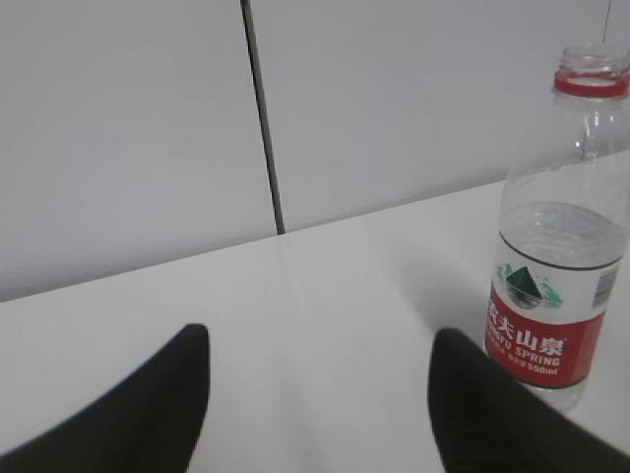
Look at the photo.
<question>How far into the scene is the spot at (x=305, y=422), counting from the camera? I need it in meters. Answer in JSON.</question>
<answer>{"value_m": 0.316}</answer>
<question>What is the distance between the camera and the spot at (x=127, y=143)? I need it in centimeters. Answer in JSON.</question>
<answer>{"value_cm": 44.4}</answer>
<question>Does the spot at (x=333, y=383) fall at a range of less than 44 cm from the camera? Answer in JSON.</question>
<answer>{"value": true}</answer>
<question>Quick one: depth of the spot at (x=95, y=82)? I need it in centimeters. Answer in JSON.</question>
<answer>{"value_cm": 41.1}</answer>
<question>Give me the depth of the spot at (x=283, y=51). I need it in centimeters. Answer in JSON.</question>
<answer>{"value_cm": 44.3}</answer>
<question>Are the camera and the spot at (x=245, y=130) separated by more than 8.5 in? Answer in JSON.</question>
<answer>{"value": true}</answer>
